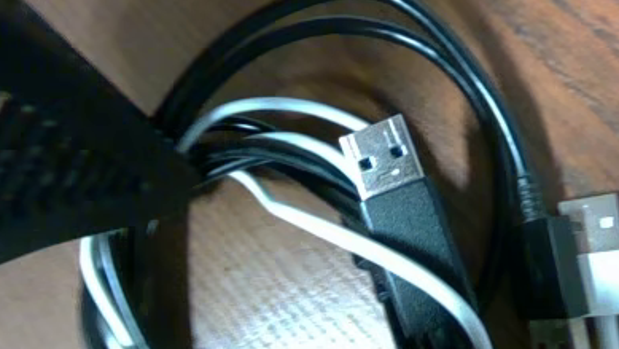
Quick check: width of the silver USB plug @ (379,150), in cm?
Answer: Measured across, the silver USB plug @ (379,150) comes to 1.3 cm.
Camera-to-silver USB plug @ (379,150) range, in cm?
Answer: The silver USB plug @ (379,150) appears at a camera distance of 11.5 cm.
